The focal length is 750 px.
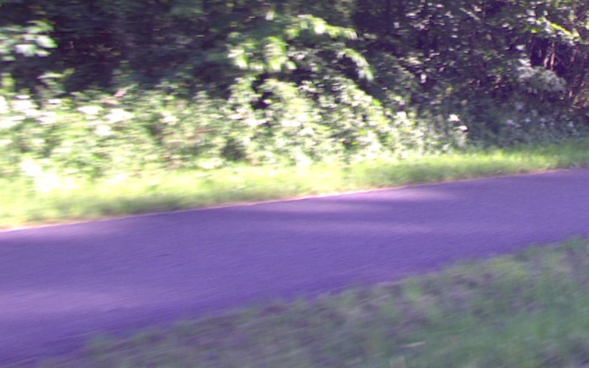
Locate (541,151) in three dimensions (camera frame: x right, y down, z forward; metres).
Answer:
(3.80, -0.43, 11.16)

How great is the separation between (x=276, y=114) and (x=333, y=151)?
940mm

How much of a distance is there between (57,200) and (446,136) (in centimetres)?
547

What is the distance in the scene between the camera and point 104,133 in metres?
8.99

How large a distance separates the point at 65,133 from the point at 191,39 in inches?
104

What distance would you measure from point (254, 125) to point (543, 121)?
562 centimetres

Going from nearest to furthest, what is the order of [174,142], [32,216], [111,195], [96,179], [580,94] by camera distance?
1. [32,216]
2. [111,195]
3. [96,179]
4. [174,142]
5. [580,94]

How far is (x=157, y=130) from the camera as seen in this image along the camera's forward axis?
9.36 metres

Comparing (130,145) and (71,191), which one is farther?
(130,145)

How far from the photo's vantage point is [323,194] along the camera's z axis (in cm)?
828

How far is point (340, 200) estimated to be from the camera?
807cm

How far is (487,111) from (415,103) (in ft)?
4.06

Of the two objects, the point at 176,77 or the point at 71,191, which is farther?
the point at 176,77

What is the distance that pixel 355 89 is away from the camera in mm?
10422

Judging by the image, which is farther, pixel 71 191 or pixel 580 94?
pixel 580 94

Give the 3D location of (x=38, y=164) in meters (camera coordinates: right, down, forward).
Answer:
(-2.54, -0.24, 8.35)

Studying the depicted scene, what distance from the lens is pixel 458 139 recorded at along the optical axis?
36.1 feet

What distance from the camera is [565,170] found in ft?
33.1

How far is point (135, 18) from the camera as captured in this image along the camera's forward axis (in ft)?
36.2

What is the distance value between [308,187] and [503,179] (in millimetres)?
2614

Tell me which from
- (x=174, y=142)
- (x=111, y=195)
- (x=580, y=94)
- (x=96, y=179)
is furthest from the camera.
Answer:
(x=580, y=94)

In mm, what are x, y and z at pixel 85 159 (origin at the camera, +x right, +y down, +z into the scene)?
(-2177, -286, 8676)

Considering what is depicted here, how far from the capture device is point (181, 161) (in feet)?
30.2
